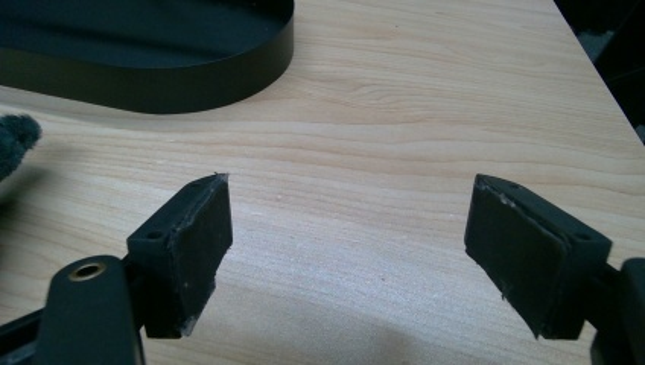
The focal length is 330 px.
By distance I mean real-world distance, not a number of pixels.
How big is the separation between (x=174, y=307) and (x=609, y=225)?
0.654ft

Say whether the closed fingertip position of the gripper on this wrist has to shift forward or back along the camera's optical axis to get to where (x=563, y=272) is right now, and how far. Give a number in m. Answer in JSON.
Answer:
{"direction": "back", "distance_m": 0.048}

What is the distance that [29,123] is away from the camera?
0.144 metres

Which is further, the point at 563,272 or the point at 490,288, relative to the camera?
the point at 490,288

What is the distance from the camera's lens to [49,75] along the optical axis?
0.589 feet

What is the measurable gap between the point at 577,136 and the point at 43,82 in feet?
1.048

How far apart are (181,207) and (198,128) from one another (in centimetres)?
11.9

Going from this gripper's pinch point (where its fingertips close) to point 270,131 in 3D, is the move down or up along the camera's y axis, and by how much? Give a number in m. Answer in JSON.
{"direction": "up", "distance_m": 0.035}

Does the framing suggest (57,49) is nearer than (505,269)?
No

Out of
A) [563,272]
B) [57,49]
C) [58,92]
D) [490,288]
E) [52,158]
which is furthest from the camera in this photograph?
[57,49]

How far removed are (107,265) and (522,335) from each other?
5.57 inches

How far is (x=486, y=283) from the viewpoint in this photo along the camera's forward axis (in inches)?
5.47

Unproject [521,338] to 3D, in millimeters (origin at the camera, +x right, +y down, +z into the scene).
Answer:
(76, 60, 126)

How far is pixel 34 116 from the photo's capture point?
0.182 metres

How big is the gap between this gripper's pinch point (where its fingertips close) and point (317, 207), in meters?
0.046

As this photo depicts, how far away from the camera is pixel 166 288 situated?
0.066m

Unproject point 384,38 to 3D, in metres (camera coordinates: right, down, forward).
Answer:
(0.050, -0.115, 0.263)

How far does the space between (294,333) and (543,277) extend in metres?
0.085

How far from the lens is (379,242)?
0.147 metres

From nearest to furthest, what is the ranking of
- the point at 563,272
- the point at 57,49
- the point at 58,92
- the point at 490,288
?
the point at 563,272 → the point at 490,288 → the point at 58,92 → the point at 57,49

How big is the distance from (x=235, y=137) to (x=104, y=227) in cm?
7.5

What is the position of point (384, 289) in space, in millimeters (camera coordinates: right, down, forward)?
(25, 44, 134)

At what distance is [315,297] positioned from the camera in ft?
0.426

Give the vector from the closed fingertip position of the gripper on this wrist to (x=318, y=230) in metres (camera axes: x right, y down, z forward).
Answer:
(-0.010, 0.015, 0.037)

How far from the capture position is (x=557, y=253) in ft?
0.215

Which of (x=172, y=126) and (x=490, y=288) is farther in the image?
(x=172, y=126)

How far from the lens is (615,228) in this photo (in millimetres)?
164
